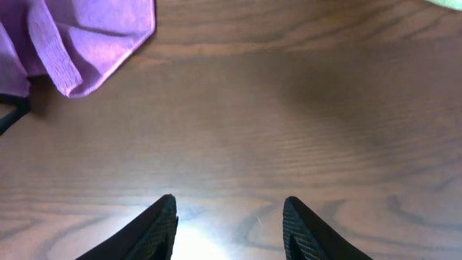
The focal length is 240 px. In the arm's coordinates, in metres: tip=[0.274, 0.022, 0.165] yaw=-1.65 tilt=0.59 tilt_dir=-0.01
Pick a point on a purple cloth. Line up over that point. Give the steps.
Purple cloth: pixel (69, 39)
Where the gripper would land: (237, 184)
Gap right in the image ≈ -0.202 m
Gap up in the image ≈ 0.172 m
Image right, in the arm's axes = (cos(yaw), sin(yaw)) = (cos(-1.65), sin(-1.65)) = (-0.079, -0.997)
Image up, in the arm's axes = (-sin(yaw), cos(yaw)) = (0.997, -0.079)
Move = gap right × image right + gap up × image up = -0.202 × (-0.079, -0.997) + 0.172 × (0.997, -0.079) = (0.187, 0.188) m
New position = tip + move = (0.274, 0.022) + (0.187, 0.188) = (0.461, 0.210) m
Distance to move = √(0.187² + 0.188²) = 0.265 m
Already lined up (within 0.02 m)? 0.265 ≥ 0.02, so no
